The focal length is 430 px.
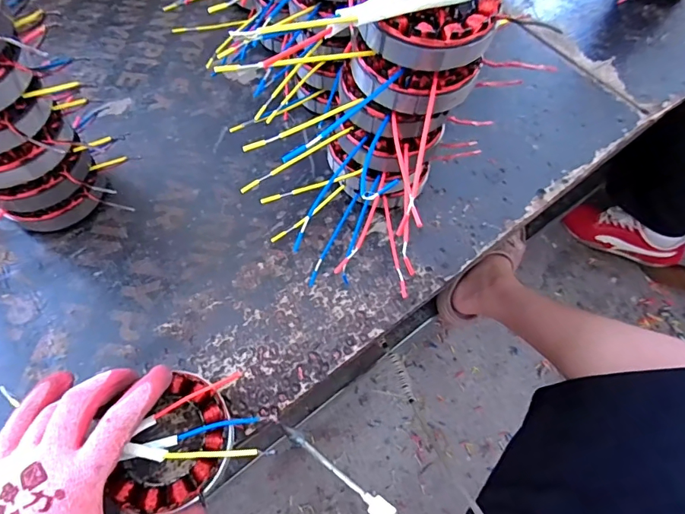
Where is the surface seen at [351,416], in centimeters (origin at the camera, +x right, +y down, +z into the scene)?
(1.5, 30.9, 85.5)

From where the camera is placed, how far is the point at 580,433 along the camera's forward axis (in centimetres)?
50.8

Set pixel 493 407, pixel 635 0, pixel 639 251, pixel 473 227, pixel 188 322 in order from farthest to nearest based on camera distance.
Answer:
pixel 639 251
pixel 493 407
pixel 635 0
pixel 473 227
pixel 188 322

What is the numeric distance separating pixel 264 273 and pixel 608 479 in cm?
39.8

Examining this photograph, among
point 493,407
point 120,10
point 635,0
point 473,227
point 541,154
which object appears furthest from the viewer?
point 493,407

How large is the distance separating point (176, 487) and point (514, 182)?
39.0cm

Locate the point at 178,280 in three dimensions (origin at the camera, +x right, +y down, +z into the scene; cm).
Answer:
(-14.2, 2.0, 36.6)

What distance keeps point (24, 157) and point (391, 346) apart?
0.61 m

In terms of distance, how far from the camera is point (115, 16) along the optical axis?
51.5 centimetres

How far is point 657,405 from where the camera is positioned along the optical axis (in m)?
0.45

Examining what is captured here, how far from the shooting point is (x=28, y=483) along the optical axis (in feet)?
0.74

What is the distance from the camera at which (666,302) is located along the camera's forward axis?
3.247 feet

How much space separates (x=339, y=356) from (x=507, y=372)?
675 millimetres

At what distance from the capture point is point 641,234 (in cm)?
94.5

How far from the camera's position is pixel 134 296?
357mm

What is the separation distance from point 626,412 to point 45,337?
0.56 m

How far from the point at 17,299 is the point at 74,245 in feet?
0.20

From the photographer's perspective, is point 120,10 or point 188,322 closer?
point 188,322

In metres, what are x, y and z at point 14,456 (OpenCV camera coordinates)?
(-0.187, 0.113, 0.242)

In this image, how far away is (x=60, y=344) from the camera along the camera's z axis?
334mm

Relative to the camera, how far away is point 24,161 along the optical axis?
29.8cm

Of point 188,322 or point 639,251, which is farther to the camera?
point 639,251

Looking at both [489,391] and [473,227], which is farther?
[489,391]
